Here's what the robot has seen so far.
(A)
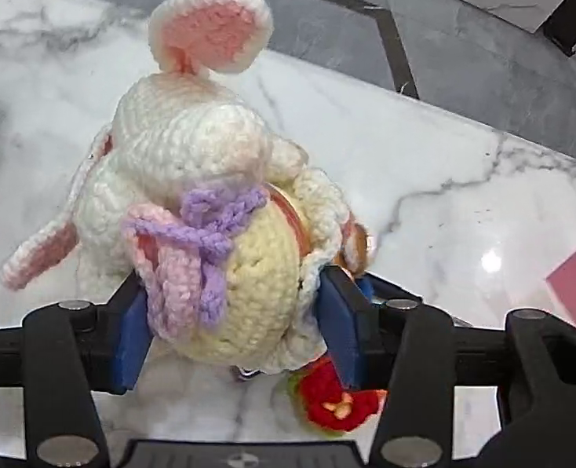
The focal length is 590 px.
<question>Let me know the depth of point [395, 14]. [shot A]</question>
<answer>1319 millimetres</answer>
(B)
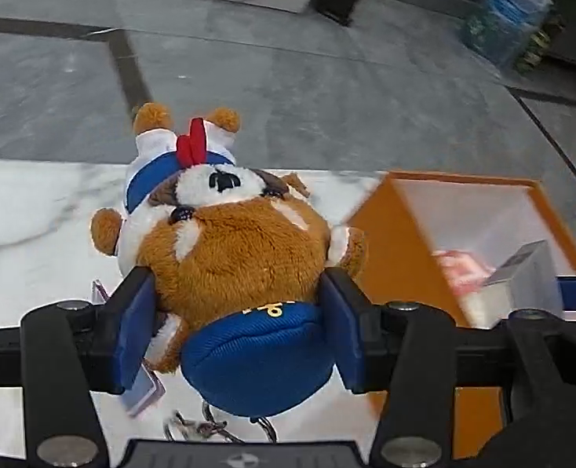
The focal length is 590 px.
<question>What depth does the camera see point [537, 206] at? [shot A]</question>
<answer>471 millimetres</answer>
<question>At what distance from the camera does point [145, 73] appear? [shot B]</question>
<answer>1197 millimetres</answer>
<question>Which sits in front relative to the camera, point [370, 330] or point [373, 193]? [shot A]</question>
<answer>point [370, 330]</answer>
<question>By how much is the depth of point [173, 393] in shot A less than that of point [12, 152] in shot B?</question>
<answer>649 millimetres</answer>
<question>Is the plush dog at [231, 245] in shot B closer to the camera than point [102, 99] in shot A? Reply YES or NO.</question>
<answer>YES</answer>
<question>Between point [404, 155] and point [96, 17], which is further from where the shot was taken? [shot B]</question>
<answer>point [404, 155]</answer>
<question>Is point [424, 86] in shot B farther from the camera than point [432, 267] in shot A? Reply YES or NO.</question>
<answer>YES</answer>
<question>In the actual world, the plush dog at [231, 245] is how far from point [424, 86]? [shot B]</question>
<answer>1790 millimetres</answer>
